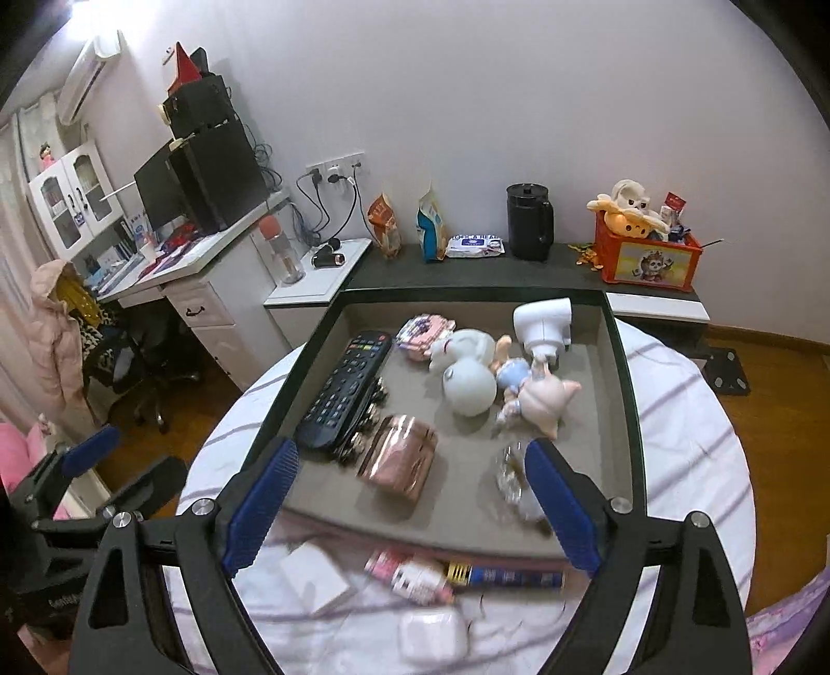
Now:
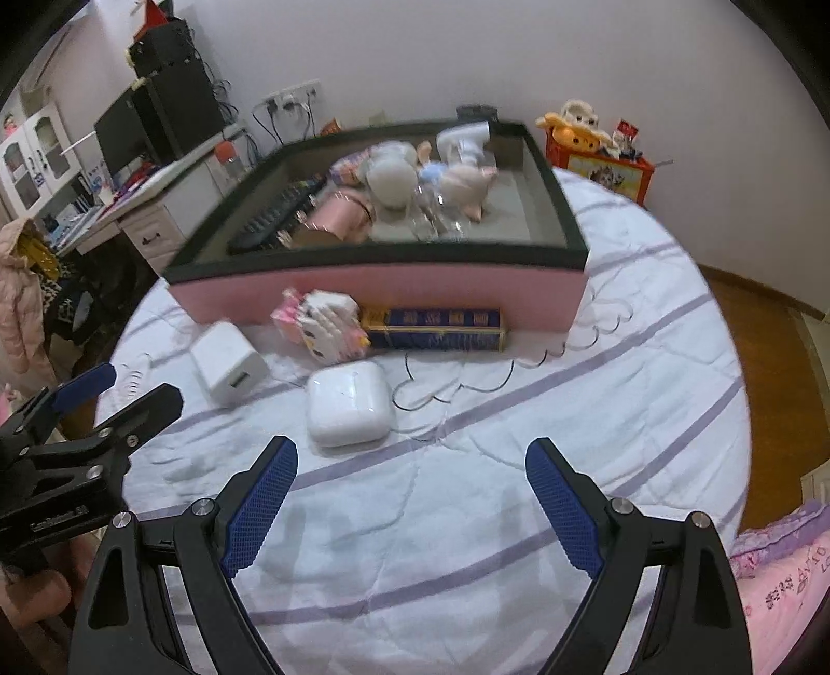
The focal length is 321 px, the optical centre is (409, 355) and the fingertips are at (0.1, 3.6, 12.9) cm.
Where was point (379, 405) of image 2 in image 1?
[457, 646]
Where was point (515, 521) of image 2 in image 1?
out of view
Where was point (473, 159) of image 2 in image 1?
[552, 352]
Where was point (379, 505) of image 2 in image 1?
out of view
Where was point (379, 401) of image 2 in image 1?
[457, 643]
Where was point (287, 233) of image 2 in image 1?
[358, 436]
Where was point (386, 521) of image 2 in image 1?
out of view
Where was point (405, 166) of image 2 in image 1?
[484, 374]
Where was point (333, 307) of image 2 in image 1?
[427, 587]
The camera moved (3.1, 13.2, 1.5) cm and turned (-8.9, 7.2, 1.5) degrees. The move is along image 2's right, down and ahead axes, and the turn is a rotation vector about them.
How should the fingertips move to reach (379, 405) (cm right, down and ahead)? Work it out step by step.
In image 1: (457, 646)
Lens distortion: too large to triangulate
Depth: about 15.0 cm
Right of the camera = (x - centre x) * depth / focal length = (379 - 409) * 15.0 / 321 = -1.4 cm
Down from the camera = (y - centre y) * depth / focal length = (405 - 355) * 15.0 / 321 = 2.3 cm
From the fingertips = (right, down, depth) - fingertips = (-1.4, 2.3, 15.0) - (0.1, 3.6, 12.9) = (-1.5, -1.3, 2.1) cm
If I closed now, would that point be between the fingertips? no
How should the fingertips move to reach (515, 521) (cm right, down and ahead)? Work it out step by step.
In image 1: out of view, so can't triangulate
Depth: about 12.0 cm
Right of the camera: about 4.6 cm
Down from the camera: about 7.2 cm
From the fingertips = (right, down, depth) - fingertips = (4.6, 7.2, 12.0) - (0.1, 3.6, 12.9) = (4.5, 3.6, -0.9) cm
If I closed now, would that point be between the fingertips? no
